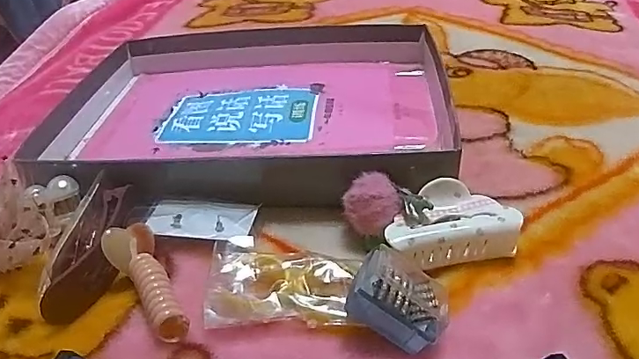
What's the pink pompom's width?
A: 3 centimeters
B: 1 centimeter
C: 2 centimeters
A
Quick one: depth of the pink pompom?
A: 115 centimeters
B: 29 centimeters
C: 46 centimeters
D: 72 centimeters
B
